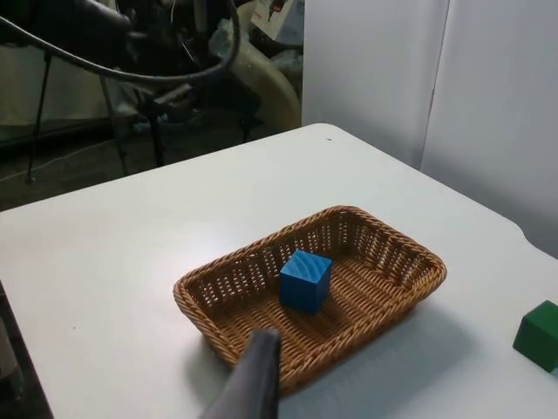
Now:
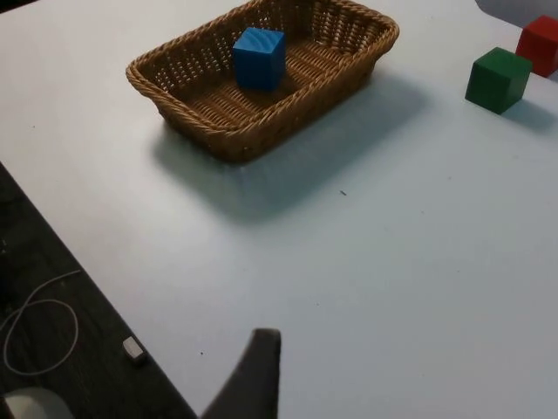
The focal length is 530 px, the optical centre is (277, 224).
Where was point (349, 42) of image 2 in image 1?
[394, 268]
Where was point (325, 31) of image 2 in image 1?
[371, 254]
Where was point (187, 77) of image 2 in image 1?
[232, 291]
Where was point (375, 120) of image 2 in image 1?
[418, 361]
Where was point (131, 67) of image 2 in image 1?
[179, 285]
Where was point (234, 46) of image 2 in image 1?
[282, 270]
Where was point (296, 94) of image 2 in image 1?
[340, 337]
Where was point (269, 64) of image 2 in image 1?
[315, 292]
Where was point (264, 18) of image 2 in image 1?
[313, 236]
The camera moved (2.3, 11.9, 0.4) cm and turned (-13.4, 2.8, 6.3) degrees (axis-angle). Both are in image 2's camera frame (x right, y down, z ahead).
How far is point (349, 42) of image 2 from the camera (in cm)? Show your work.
Match in image 1: (394, 268)
Lens distortion: small
With the camera's turn undone = (394, 268) rotated by (13.4, -2.8, -6.3) degrees = (365, 132)
Shift in y = 132 − 42 = 90 px
Pixels from centre = 132 − 224 = -92 px
Depth = (focal length × move down − pixels from centre × move ahead) / shift = (530 × 11.9 − (-92) × 0.4) / 90 = (6307 − (-36.8)) / 90 = 6343.8 / 90 = 70.5 cm
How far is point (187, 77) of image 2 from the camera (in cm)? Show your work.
Match in image 1: (232, 291)
Lens distortion: small
With the camera's turn undone = (232, 291) rotated by (13.4, -2.8, -6.3) degrees = (207, 173)
Shift in y = 173 − 77 = 96 px
Pixels from centre = 173 − 224 = -51 px
Depth = (focal length × move down − pixels from centre × move ahead) / shift = (530 × 11.9 − (-51) × 0.4) / 96 = (6307 − (-20.4)) / 96 = 6327.4 / 96 = 65.9 cm
